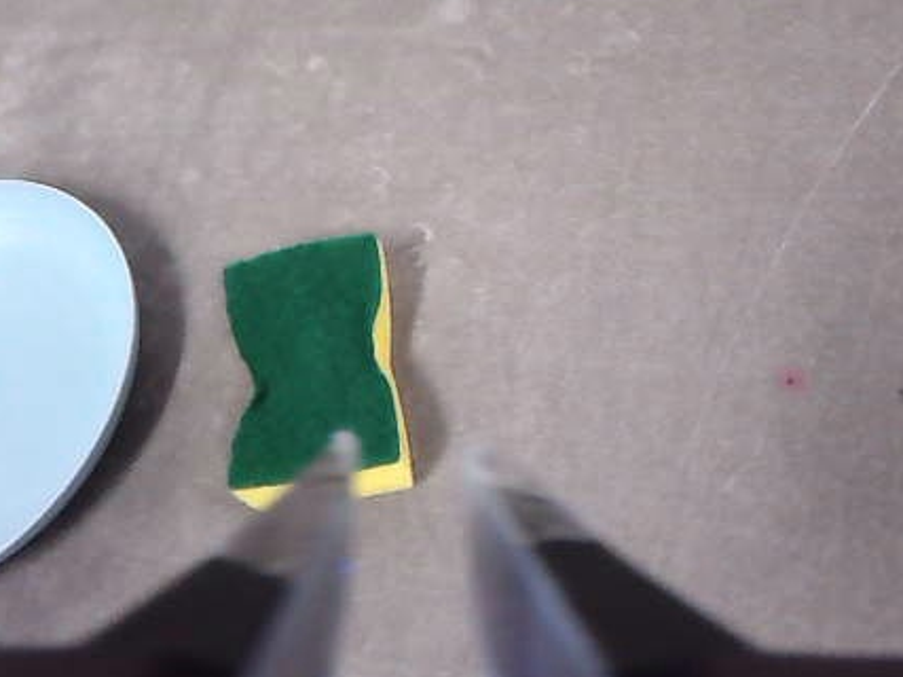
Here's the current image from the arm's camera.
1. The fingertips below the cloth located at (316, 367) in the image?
yes
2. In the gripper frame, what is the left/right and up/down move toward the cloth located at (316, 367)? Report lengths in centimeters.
left: 4 centimeters, then down: 9 centimeters
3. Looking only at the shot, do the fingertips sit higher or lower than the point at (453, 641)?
higher
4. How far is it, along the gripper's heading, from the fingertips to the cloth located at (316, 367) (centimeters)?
21 centimeters
